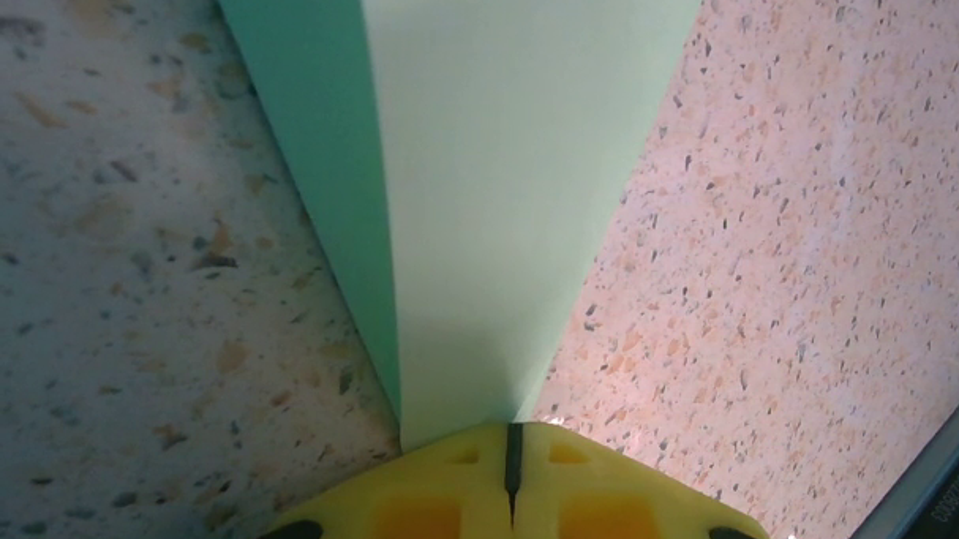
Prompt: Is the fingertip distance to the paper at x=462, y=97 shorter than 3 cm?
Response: No.

